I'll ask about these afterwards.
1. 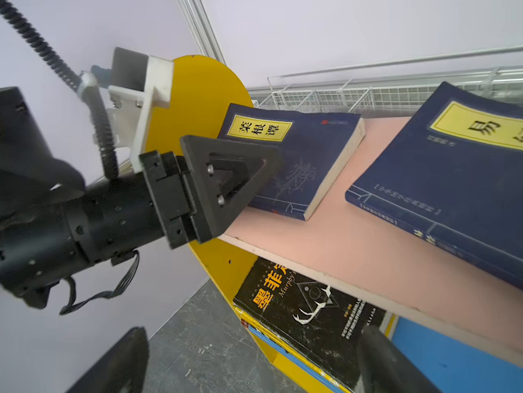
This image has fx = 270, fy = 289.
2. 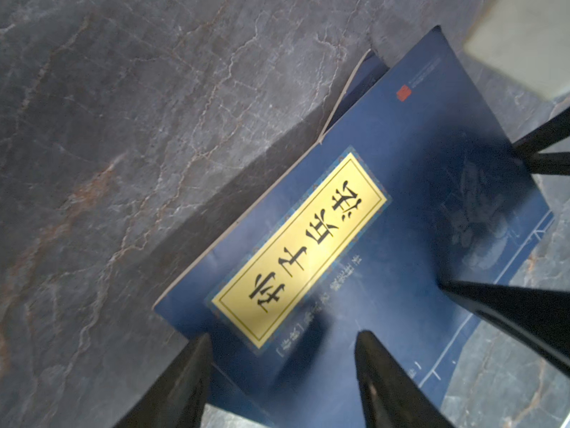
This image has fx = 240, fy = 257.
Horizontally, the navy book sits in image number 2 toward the right.
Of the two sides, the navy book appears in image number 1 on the right.
